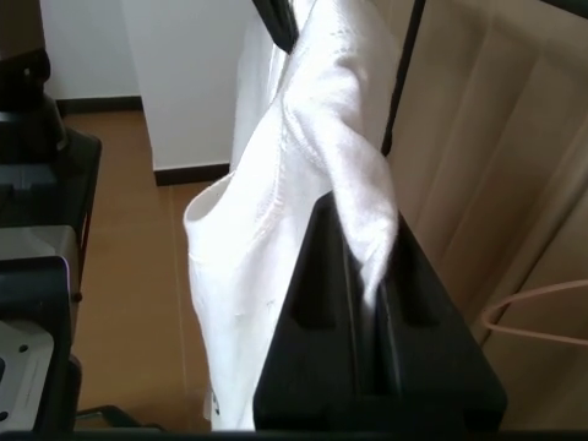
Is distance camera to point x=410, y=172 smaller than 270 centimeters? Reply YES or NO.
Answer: YES
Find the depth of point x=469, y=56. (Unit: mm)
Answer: 914
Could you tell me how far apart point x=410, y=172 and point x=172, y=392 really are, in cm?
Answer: 106.9
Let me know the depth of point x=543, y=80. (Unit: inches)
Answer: 28.2
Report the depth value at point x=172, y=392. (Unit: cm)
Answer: 133.5
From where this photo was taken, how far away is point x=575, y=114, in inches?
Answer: 26.4
